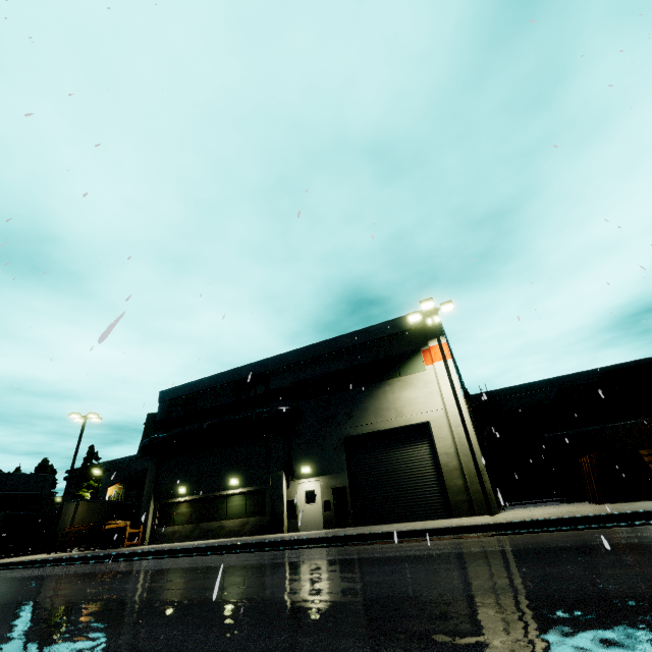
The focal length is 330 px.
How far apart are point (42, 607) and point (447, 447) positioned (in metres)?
15.5

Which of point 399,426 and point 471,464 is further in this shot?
point 399,426

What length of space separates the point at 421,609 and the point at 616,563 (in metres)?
3.15

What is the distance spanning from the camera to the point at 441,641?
2561 millimetres

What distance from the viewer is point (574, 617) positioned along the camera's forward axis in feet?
9.00

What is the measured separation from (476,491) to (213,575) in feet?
40.4

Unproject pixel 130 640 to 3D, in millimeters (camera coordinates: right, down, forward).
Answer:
(-2033, 3274, 3396)

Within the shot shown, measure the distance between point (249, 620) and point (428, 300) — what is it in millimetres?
15403

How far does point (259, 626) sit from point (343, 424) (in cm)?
1627

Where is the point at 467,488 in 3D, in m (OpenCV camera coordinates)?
(6.65, 7.66, 15.36)

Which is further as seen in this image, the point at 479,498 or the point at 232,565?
the point at 479,498

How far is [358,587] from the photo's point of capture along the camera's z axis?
15.3 ft

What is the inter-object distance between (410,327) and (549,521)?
12158 millimetres

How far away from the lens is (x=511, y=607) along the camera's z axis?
3152 mm

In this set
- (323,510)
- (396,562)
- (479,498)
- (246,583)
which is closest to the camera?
(246,583)

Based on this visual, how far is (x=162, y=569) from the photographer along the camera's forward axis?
9352 mm

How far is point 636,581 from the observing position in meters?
3.57

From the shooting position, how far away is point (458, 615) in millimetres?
3084

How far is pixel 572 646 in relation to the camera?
2252 mm

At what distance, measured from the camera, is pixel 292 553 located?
9.96 m

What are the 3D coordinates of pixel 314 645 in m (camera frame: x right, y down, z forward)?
(-0.10, 2.69, 2.75)

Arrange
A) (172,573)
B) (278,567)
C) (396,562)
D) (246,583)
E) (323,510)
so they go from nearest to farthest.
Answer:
(246,583) → (396,562) → (278,567) → (172,573) → (323,510)

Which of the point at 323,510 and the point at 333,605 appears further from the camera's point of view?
the point at 323,510
